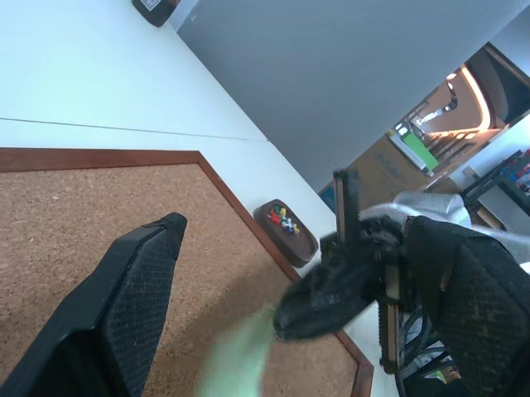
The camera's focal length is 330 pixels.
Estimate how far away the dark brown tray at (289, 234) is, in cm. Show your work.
Physical size ≈ 8.7 cm
Opposite edges: (264, 204), (310, 259)
Size in pixels = √((310 − 264)² + (259 − 204)²) = 72 px
Depth = focal length × physical size ÷ size in pixels = 330 × 8.7 ÷ 72 = 39.9 cm
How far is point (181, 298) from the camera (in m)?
0.210
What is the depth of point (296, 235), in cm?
41.4
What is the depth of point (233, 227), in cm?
31.9
